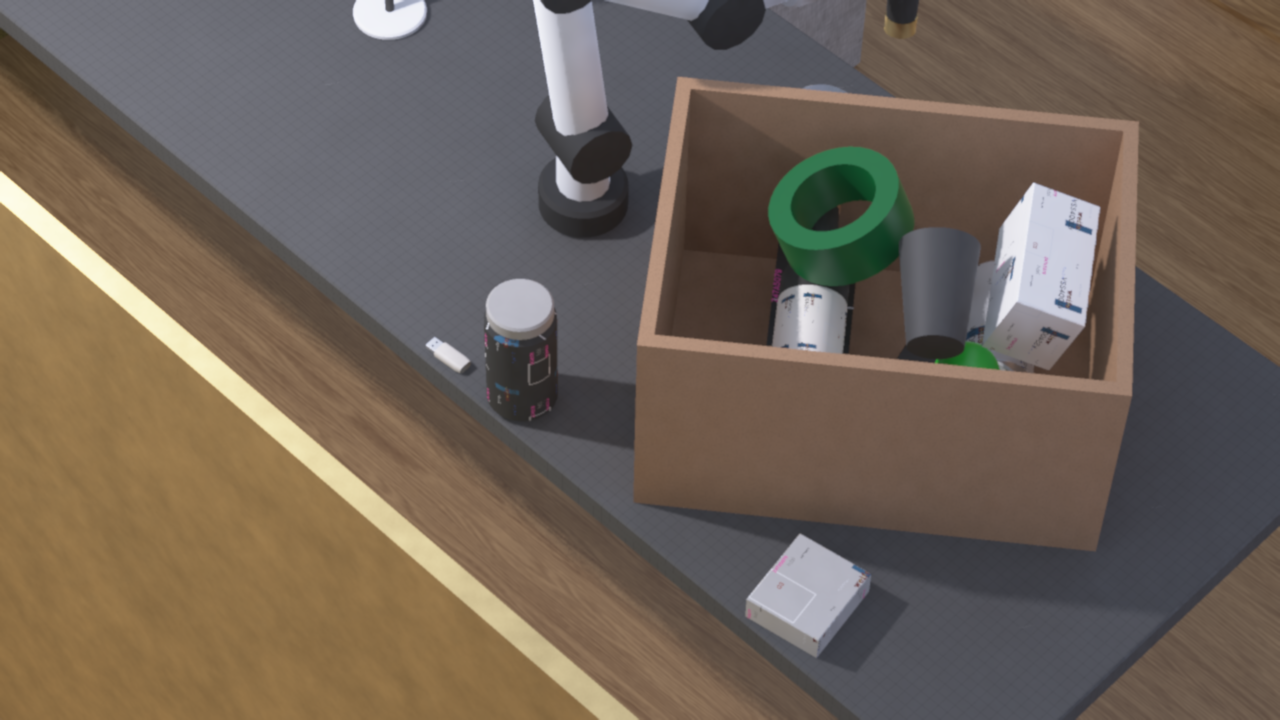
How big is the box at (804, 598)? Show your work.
Real size ≈ 8.7 cm
Endpoints: (776, 634), (838, 556)
Size in the image = √((838 − 776)² + (634 − 556)²) = 100 px
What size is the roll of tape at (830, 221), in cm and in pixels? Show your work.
Real size ≈ 11.3 cm
Endpoints: (781, 245), (902, 187)
Size in the image = √((902 − 781)² + (245 − 187)²) = 134 px
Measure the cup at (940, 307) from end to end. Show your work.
Real size ≈ 10.9 cm
Endpoints: (940, 227), (940, 358)
Size in the image = 358 − 227 = 131 px
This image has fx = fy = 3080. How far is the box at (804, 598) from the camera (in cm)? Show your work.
Distance = focal length × real size / size in the image = 3080 × 8.7 / 100 = 268.0 cm
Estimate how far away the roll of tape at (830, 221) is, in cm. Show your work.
Distance = focal length × real size / size in the image = 3080 × 11.3 / 134 = 259.7 cm
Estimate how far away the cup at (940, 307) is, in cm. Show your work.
Distance = focal length × real size / size in the image = 3080 × 10.9 / 131 = 256.3 cm
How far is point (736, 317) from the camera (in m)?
2.791
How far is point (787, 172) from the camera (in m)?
2.739
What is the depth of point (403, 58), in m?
2.987
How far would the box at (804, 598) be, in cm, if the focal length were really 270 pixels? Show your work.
Distance = focal length × real size / size in the image = 270 × 8.7 / 100 = 23.5 cm
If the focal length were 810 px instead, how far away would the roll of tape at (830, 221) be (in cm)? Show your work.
Distance = focal length × real size / size in the image = 810 × 11.3 / 134 = 68.3 cm
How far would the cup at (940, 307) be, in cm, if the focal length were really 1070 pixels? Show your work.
Distance = focal length × real size / size in the image = 1070 × 10.9 / 131 = 89.0 cm
